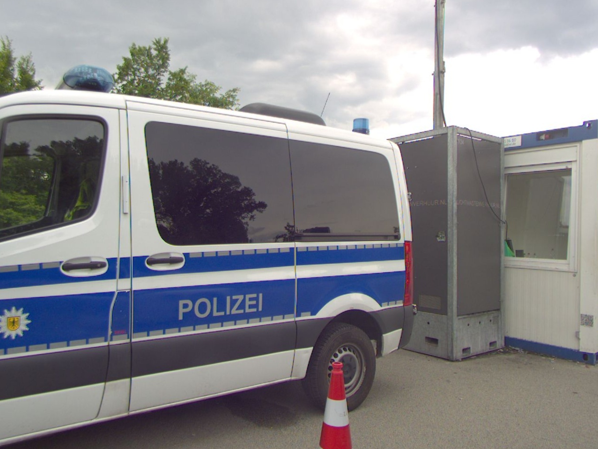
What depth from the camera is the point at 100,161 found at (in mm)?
2685

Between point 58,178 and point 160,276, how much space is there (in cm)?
190

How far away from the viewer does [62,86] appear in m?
2.73

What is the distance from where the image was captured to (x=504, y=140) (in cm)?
655

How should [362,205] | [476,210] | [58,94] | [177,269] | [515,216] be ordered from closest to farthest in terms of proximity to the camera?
1. [58,94]
2. [177,269]
3. [362,205]
4. [476,210]
5. [515,216]

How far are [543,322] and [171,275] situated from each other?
517 centimetres

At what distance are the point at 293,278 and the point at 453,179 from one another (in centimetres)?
310

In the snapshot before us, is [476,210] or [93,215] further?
[476,210]

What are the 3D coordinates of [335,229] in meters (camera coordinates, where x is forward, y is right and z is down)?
(3.77, 0.29, 0.04)

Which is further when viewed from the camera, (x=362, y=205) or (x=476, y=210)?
(x=476, y=210)

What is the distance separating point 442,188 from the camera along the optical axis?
19.0ft

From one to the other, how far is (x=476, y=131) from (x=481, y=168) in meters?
0.45

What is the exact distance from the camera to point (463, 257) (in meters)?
5.89

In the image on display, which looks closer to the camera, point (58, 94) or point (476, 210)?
point (58, 94)

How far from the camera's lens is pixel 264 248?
3364mm

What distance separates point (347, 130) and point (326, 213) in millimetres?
725

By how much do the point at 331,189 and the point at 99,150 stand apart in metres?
1.83

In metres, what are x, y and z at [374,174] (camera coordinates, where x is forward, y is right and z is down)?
(4.10, 0.65, -0.42)

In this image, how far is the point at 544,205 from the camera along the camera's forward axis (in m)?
10.7

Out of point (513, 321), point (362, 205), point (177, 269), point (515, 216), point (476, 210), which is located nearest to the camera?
point (177, 269)

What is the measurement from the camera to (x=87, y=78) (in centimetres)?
278

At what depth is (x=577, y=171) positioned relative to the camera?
5942mm

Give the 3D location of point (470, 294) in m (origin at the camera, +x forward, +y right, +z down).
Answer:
(5.99, 2.13, 0.84)
